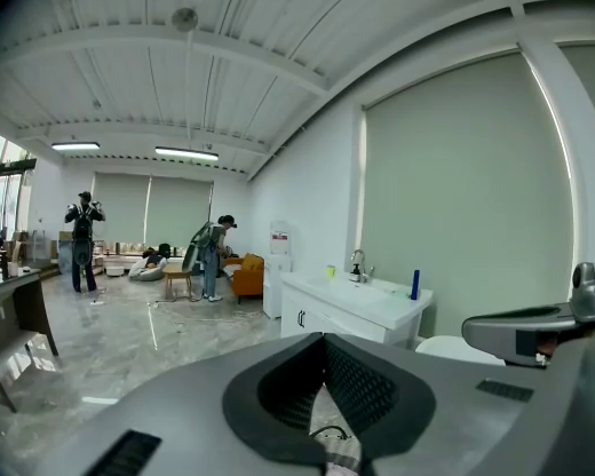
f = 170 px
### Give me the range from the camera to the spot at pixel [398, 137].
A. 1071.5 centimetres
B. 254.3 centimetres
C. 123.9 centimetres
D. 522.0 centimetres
C.

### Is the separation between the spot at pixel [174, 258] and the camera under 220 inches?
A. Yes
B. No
A.

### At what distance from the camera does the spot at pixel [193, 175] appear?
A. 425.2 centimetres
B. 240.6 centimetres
A.

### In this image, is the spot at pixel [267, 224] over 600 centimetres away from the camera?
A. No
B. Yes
A.

